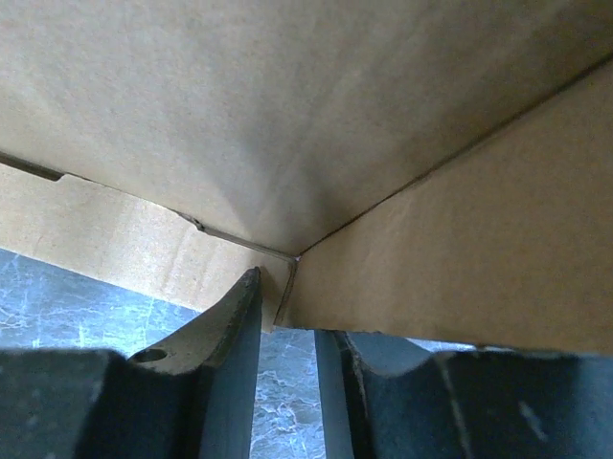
<question>Where does the cardboard at (530, 252) sit laterally compared with the fingertips? Round it.</question>
<answer>Right 3 cm.</answer>
<question>From this vantage point, how far off is the cardboard at (530, 252)? Round it.</question>
<answer>5 cm.</answer>
